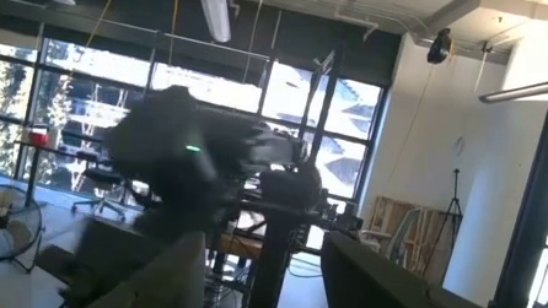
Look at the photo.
The distance between the lens and the spot at pixel <172, 271> is 0.07 metres.
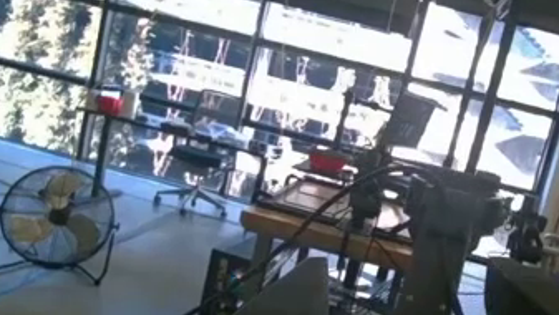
The distance between the lens and the spot at pixel <50, 57> is 5.10 metres.
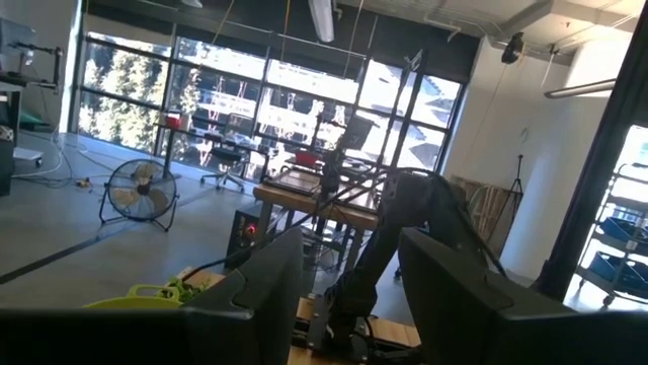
The distance between the lens and the spot at pixel <512, 84> is 4.30 metres.
